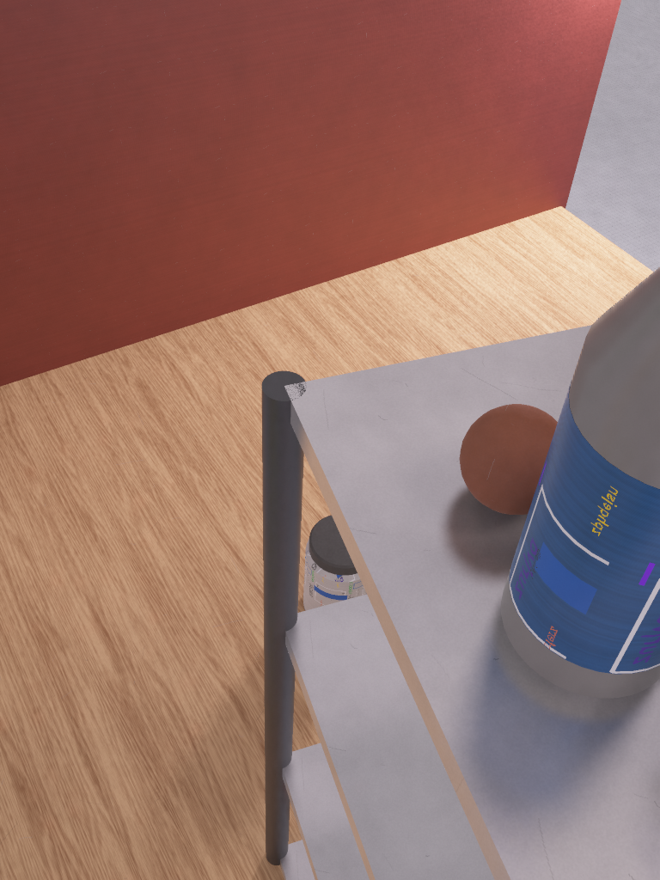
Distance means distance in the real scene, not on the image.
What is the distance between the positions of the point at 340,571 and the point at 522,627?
0.56 meters

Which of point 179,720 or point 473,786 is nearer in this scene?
point 473,786

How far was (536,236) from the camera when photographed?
4.728 feet

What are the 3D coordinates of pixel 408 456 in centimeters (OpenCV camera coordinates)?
(3.1, 0.7, 34.6)

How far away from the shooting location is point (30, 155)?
3.161ft

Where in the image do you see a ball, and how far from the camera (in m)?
(506, 456), 0.302 m

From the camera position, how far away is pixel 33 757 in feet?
2.63

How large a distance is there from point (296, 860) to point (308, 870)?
0.039 feet

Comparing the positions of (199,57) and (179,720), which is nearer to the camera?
(179,720)

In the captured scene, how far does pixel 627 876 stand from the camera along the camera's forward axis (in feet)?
0.79

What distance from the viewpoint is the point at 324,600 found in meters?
0.87

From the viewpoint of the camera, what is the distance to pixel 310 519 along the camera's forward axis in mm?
1010

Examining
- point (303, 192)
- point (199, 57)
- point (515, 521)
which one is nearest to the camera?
point (515, 521)

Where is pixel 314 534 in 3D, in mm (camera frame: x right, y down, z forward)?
(-15, 91, 855)

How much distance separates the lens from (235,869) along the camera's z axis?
2.443ft

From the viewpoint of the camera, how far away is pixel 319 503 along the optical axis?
3.370ft

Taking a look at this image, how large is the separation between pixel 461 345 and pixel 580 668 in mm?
995

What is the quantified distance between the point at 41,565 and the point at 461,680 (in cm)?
75.6
